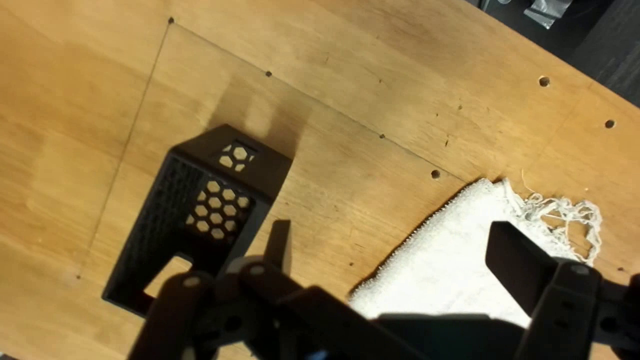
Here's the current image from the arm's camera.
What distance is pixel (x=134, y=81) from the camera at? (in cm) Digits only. 36.3
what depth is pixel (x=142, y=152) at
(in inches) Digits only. 15.0
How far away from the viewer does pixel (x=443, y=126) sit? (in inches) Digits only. 14.6
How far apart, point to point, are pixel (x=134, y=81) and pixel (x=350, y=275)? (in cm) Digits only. 30.4
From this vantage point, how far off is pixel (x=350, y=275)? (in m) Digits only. 0.415
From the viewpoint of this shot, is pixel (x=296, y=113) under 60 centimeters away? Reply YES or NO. YES.
